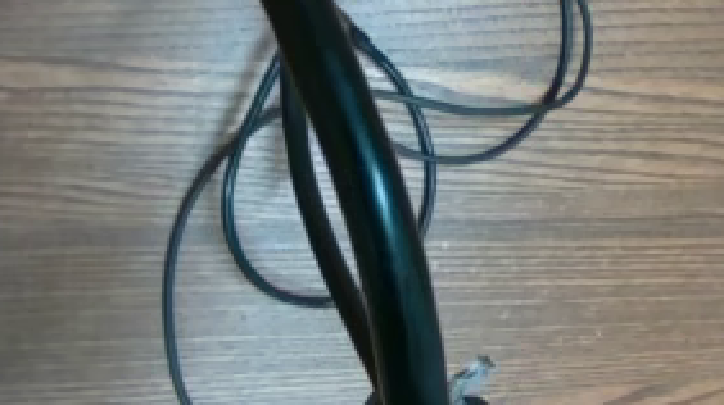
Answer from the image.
Query: Compute the depth of point (x=68, y=160) in camera coordinates. A rough figure will do.
Result: 14 inches
Query: what depth is point (x=535, y=90) at
A rough figure will do.
Result: 16 inches
Query: Give the 3D distance separating point (x=406, y=3) and point (x=535, y=90). A rough figure will do.
Result: 3 inches
Query: distance from camera to point (x=157, y=231)? A rough figure will do.
Result: 15 inches
Query: Less than 43 inches between the lens and point (x=686, y=162)? Write 1 for yes and 0 for no.
Result: 1
Query: Need depth of point (x=258, y=155) from the camera. A rough figure will do.
Result: 15 inches
Query: Quick one: depth of point (x=134, y=201)? A rough figure will do.
Result: 15 inches
Query: I want to know how far point (x=406, y=3) is from the camera. A rough figure will do.
Result: 16 inches
